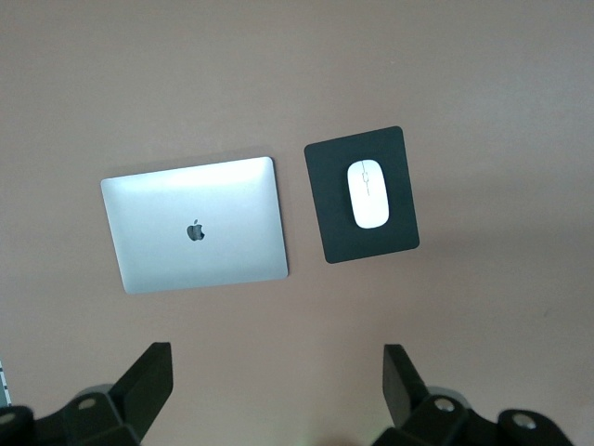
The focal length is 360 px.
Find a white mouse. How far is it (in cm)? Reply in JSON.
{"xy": [366, 176], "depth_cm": 57.9}
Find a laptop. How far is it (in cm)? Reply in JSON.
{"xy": [197, 227], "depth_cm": 62.9}
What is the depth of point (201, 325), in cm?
67.1
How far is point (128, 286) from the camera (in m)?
0.660
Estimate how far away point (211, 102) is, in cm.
59.8
